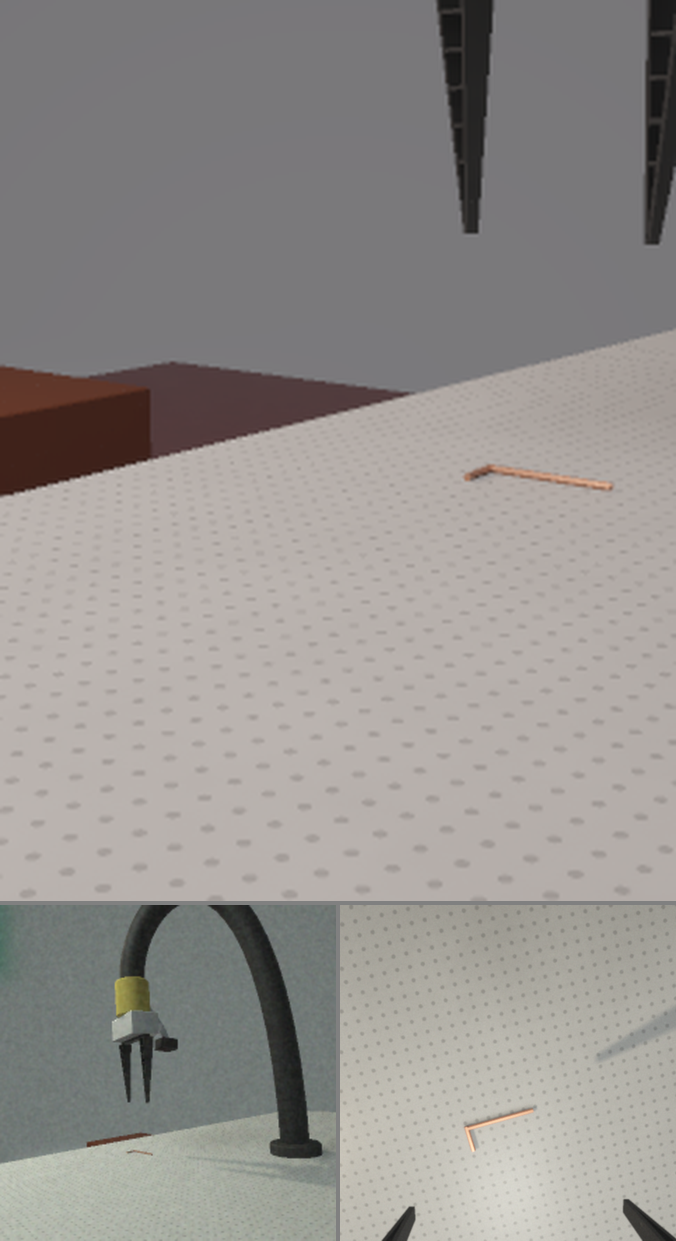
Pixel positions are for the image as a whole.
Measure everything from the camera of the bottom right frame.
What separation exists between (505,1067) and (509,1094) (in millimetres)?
23

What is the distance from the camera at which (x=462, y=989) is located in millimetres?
199

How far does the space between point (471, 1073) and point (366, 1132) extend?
101 millimetres

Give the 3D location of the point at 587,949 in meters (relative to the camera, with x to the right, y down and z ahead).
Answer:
(0.062, -0.097, 0.201)

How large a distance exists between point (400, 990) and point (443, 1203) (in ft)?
0.596

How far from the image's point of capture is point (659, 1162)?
22.9 cm

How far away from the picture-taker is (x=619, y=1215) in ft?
0.767

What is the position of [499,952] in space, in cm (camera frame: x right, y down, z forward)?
(-0.7, -9.3, 19.7)

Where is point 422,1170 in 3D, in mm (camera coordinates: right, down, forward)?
(-73, 84, 216)

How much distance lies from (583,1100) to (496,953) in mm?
139

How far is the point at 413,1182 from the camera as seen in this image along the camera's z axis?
21.7 centimetres

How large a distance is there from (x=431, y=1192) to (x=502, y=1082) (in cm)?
11.4

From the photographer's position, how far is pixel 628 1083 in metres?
0.218

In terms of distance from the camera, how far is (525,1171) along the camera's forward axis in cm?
22.2

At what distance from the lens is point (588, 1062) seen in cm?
21.3

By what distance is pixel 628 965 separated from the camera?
0.671 feet

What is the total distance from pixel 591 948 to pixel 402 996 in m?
0.153

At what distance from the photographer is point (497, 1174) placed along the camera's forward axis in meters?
0.221
